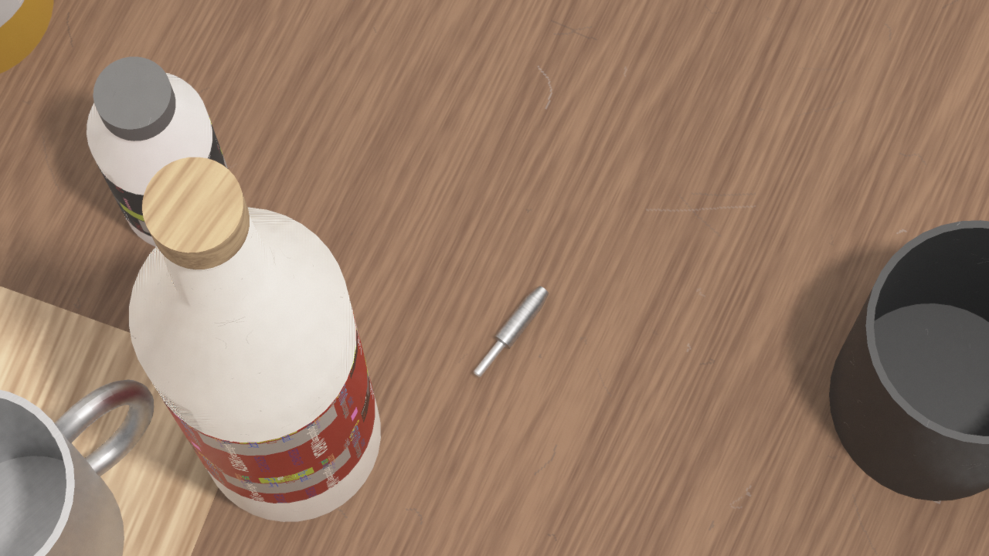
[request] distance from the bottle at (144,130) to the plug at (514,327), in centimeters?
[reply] 18.6 centimetres
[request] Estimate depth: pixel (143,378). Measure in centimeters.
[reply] 97.1 centimetres
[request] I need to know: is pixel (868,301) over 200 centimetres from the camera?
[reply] No
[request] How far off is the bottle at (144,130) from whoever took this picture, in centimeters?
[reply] 87.6 centimetres
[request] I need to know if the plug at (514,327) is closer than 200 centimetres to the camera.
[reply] Yes
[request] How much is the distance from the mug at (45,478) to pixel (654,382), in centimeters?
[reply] 25.9 centimetres
